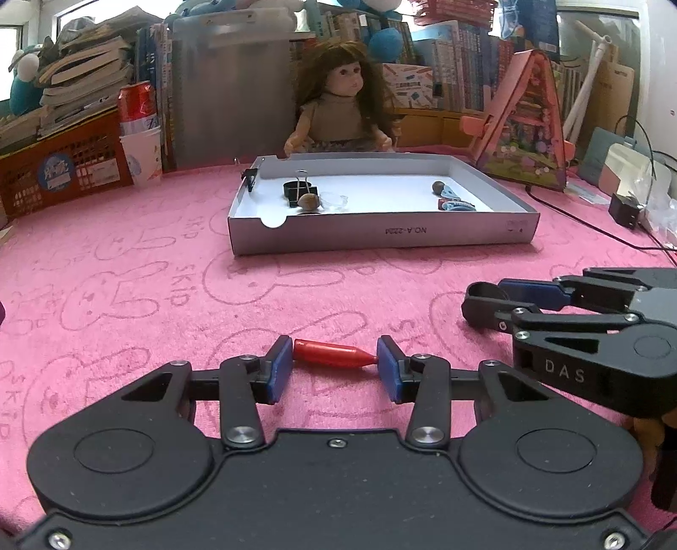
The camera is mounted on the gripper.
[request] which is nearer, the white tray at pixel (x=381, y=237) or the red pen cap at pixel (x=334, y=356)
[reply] The red pen cap
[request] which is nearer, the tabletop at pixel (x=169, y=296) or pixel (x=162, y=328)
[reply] Pixel (x=162, y=328)
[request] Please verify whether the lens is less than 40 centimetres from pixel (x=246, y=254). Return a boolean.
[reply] True
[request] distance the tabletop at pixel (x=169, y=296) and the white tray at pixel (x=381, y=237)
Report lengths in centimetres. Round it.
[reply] 18 centimetres
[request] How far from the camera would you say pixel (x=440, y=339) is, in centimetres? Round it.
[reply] 19 centimetres
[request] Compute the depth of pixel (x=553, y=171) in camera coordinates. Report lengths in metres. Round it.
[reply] 0.45 metres
